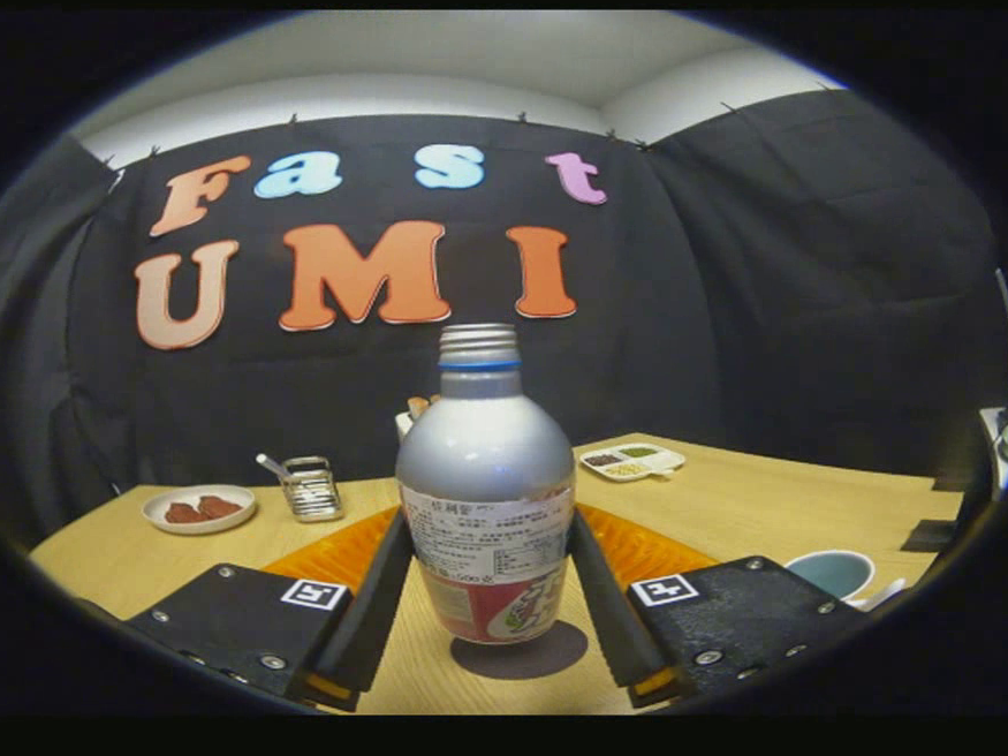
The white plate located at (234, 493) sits 545 millimeters from the camera.
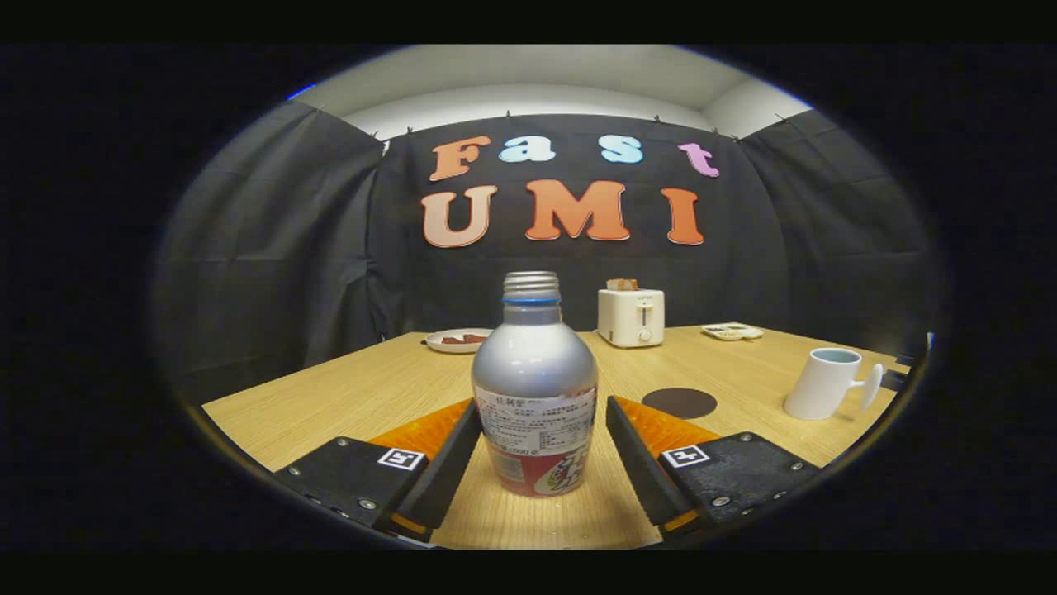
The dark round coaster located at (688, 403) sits 281 millimeters from the camera.
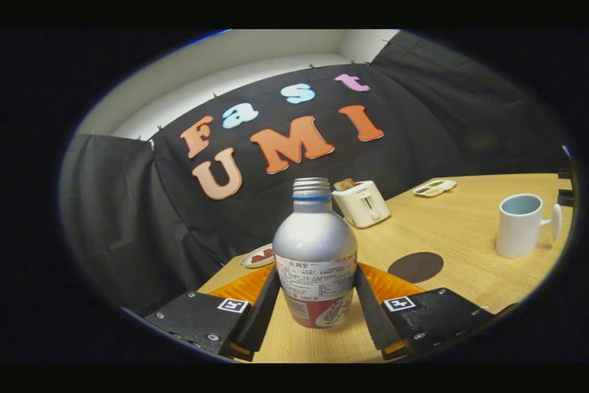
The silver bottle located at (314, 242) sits 106 millimeters from the camera.
